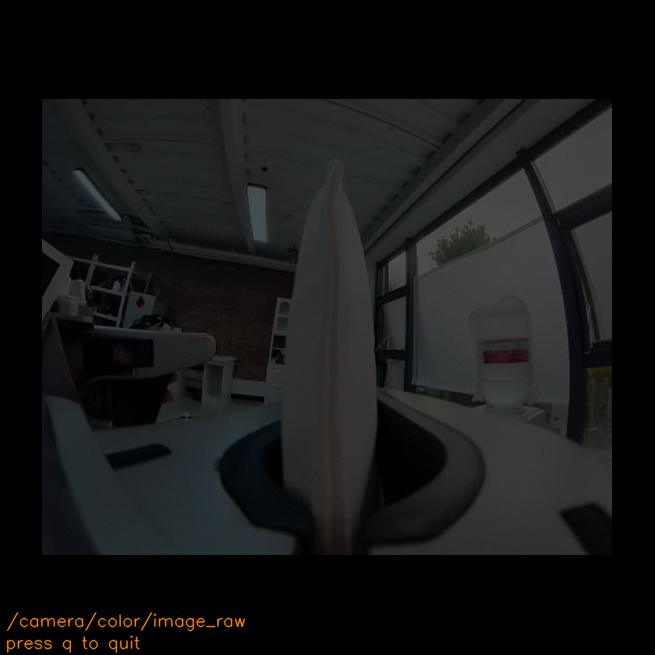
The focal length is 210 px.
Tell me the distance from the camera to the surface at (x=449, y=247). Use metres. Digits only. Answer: 1.76
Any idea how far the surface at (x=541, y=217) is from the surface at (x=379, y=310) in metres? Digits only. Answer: 2.48
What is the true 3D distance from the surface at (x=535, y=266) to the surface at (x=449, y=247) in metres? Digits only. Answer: 0.96
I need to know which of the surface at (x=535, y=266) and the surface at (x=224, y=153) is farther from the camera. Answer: surface at (x=224, y=153)
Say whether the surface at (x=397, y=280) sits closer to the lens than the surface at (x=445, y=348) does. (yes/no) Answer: No
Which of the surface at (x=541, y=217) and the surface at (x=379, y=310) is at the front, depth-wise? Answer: surface at (x=541, y=217)
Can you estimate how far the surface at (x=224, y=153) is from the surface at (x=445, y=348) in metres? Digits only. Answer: 3.02
